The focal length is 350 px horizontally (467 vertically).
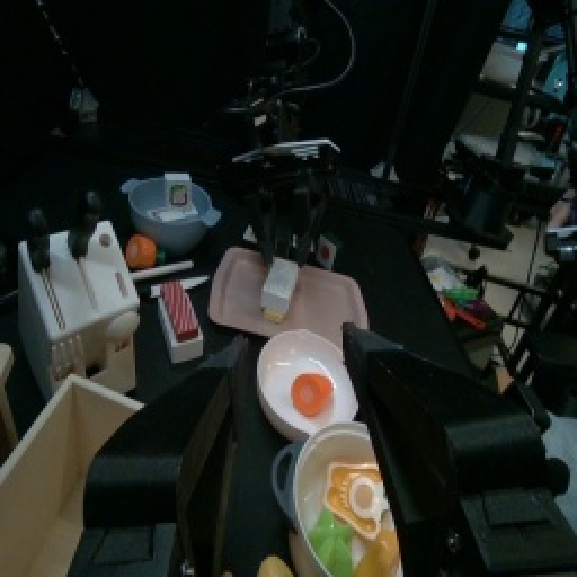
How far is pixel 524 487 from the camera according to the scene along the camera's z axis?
2.81 inches

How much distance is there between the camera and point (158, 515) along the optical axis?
6.9 centimetres

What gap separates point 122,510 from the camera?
6.8cm

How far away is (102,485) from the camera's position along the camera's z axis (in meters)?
0.07

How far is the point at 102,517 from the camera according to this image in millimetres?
68

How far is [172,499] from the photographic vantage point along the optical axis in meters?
0.07
